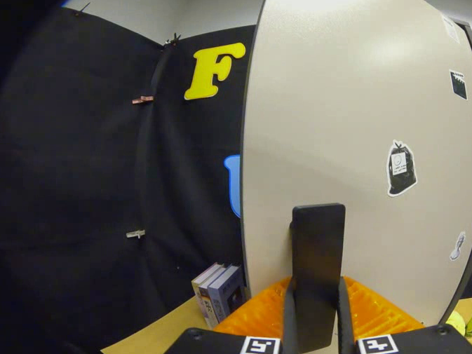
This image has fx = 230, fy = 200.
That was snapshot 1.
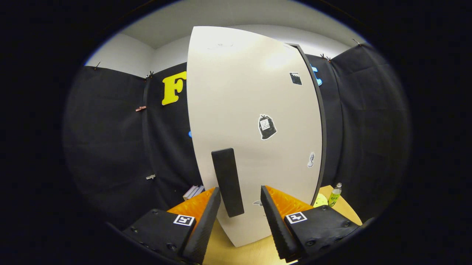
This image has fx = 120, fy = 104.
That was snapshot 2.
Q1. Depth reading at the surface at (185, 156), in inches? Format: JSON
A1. {"answer_in": 34.1}

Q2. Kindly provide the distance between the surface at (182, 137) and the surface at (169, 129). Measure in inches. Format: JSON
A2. {"answer_in": 5.3}

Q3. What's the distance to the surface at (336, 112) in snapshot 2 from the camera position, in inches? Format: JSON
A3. {"answer_in": 29.2}

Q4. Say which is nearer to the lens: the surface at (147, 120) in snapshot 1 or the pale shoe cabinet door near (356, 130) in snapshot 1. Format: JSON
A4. {"answer": "pale shoe cabinet door near (356, 130) in snapshot 1"}

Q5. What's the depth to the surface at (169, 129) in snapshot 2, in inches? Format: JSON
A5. {"answer_in": 33.7}

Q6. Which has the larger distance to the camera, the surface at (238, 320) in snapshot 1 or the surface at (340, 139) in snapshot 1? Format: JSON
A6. {"answer": "surface at (340, 139) in snapshot 1"}

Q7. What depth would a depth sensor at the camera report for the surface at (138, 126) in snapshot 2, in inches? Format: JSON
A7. {"answer_in": 30.9}

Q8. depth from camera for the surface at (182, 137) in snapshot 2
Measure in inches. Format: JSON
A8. {"answer_in": 33.9}

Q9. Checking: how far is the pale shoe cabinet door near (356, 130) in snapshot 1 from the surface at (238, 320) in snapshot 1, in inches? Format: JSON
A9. {"answer_in": 5.8}

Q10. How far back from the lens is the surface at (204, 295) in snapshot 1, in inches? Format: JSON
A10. {"answer_in": 21.2}

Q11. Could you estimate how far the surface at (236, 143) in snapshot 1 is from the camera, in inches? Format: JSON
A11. {"answer_in": 34.2}

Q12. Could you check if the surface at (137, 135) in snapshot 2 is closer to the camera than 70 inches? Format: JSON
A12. {"answer": true}

